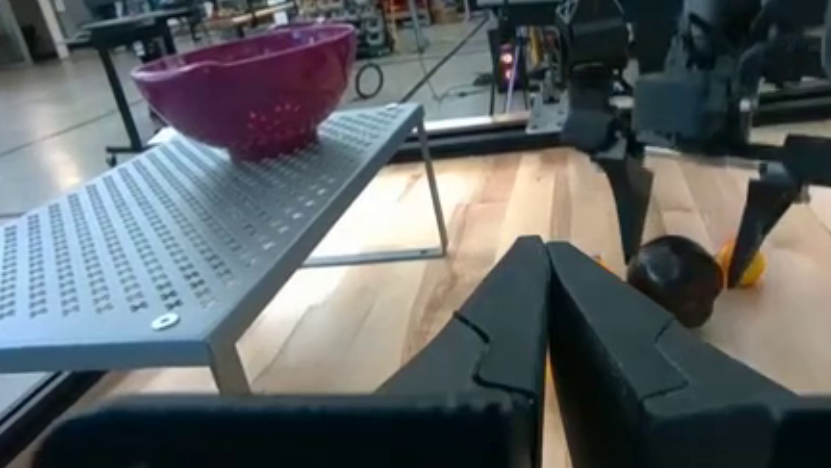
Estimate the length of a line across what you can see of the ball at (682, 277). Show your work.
Actual size ≈ 5.1 cm
Edges: (643, 246), (713, 301)
Size in pixels = √((713 − 643)² + (301 − 246)²) = 89 px
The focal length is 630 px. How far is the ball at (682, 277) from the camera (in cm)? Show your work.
Distance from the camera = focal length × actual size ÷ size in pixels = 630 × 5.1 ÷ 89 = 36.1 cm
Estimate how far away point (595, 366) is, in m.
0.07
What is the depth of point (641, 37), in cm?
77.4
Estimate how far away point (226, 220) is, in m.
0.33
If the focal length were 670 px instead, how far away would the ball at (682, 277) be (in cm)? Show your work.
Distance from the camera = focal length × actual size ÷ size in pixels = 670 × 5.1 ÷ 89 = 38.4 cm
